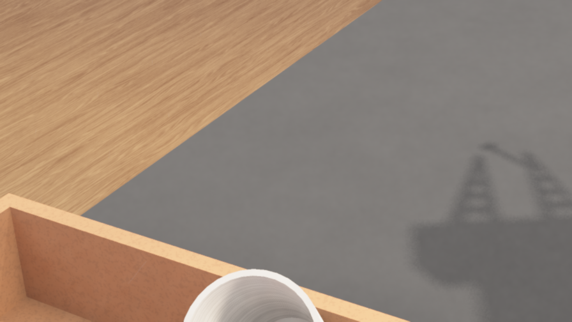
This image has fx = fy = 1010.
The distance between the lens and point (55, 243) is 0.64 metres.
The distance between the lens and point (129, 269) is 0.62 metres.
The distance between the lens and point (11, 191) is 2.55 metres.
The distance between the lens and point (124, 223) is 0.77 metres.
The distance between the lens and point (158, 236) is 0.75 metres.
